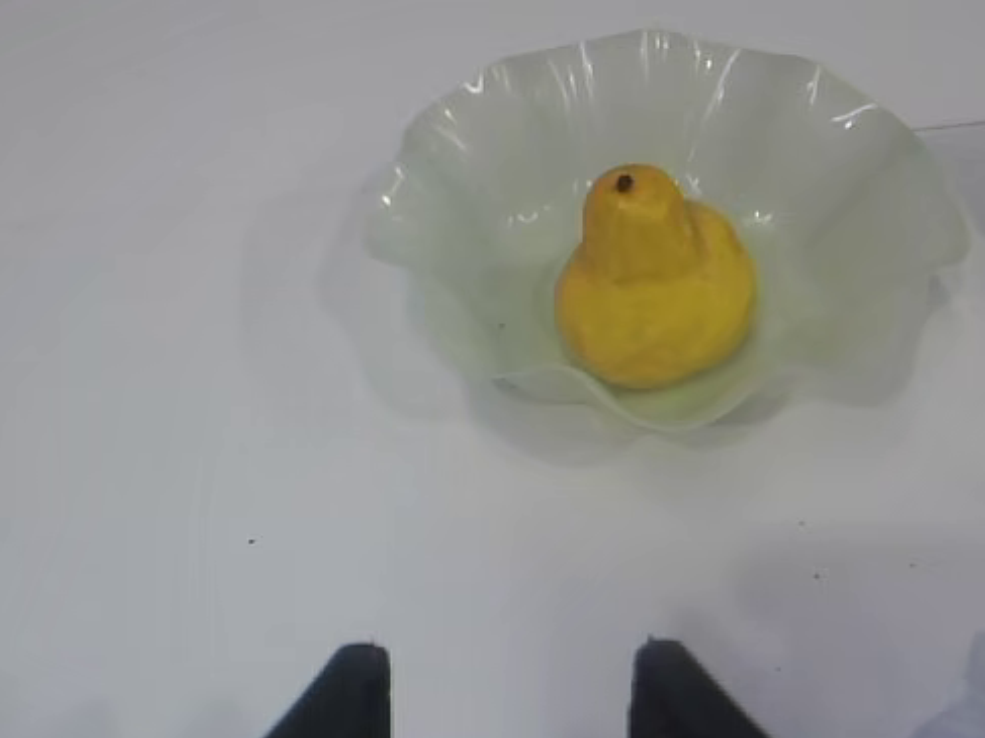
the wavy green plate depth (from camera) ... 0.407 m
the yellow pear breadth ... 0.069 m
